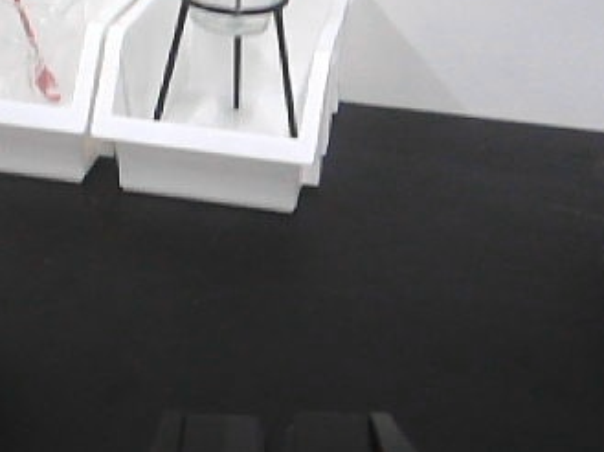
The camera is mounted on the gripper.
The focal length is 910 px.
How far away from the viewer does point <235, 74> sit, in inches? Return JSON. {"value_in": 30.0}
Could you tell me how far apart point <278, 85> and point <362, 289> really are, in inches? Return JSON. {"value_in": 9.9}
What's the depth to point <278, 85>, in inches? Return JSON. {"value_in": 30.2}
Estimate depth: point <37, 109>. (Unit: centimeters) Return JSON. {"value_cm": 62.3}
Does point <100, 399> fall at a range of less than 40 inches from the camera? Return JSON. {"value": true}
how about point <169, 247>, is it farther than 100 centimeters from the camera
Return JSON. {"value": false}
